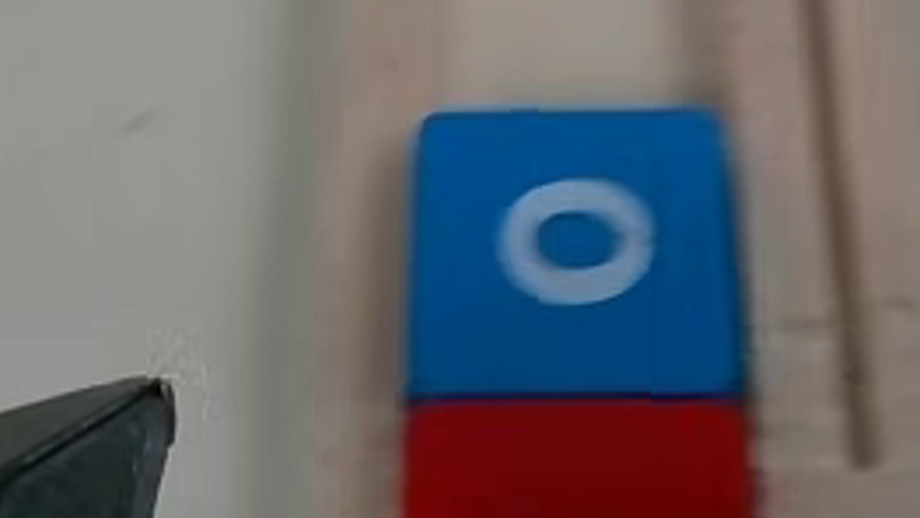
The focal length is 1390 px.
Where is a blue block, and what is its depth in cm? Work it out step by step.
Location: (575, 232)
Endpoints: (412, 255), (731, 250)
Size in the image = sqrt((731 - 412)**2 + (255 - 250)**2) = 319 px
True size ~ 3.2 cm
Distance = focal length * true size / size in the image = 1390 * 3.2 / 319 = 13.9 cm
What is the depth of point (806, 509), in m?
0.13
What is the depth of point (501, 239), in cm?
13.9
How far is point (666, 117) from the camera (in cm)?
14.4
